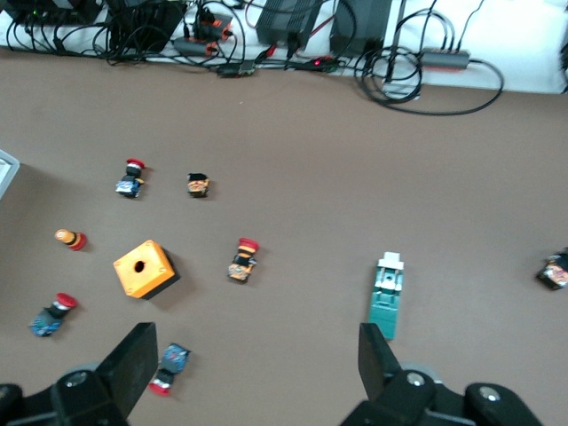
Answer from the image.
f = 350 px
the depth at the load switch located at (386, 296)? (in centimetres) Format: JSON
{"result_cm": 55.5}
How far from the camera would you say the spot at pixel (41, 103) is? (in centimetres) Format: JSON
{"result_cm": 88.4}
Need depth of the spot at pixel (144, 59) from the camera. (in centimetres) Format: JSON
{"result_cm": 88.6}
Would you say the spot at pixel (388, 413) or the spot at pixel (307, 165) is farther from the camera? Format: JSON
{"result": "spot at pixel (307, 165)"}
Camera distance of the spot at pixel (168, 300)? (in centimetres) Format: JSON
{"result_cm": 63.9}
